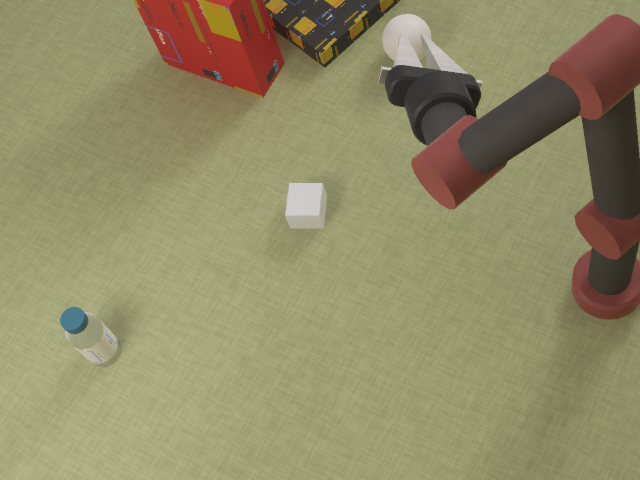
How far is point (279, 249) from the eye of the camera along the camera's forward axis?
4.296ft

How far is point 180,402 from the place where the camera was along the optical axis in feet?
4.054

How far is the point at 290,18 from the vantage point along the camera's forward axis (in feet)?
4.731

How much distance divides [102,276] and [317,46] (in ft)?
1.424

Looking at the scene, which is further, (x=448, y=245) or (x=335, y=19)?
(x=335, y=19)

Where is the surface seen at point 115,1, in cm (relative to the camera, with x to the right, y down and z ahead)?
(-31.7, -36.9, 156.1)

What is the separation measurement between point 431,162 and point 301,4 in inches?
22.95

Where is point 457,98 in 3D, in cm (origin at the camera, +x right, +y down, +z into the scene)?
(13.8, -14.2, 101.5)

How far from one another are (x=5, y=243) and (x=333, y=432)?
1.774 ft

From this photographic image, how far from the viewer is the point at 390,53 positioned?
1376 millimetres

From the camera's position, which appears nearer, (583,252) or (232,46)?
(583,252)

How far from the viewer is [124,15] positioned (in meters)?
1.544

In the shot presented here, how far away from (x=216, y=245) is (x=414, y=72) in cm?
40.2

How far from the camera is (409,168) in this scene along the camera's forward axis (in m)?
1.331

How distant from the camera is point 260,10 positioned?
1.329 m

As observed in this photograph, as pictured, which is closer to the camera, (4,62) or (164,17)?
(164,17)

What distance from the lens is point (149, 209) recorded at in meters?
1.373
